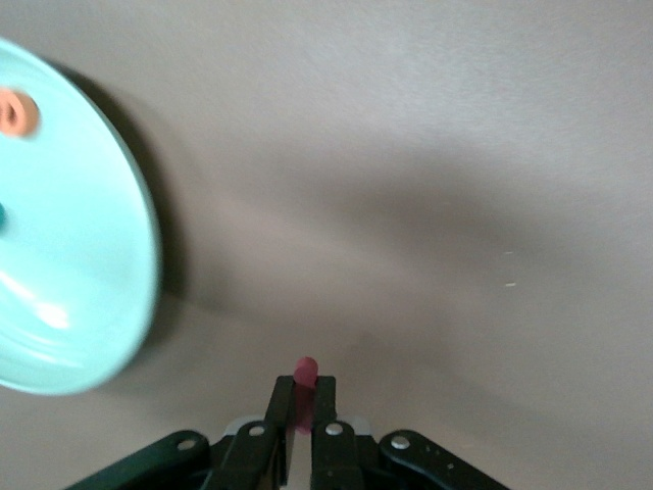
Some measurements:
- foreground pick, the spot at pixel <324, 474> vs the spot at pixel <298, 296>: The spot at pixel <324, 474>.
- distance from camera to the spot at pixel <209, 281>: 220 mm.
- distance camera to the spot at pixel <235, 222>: 207 mm.
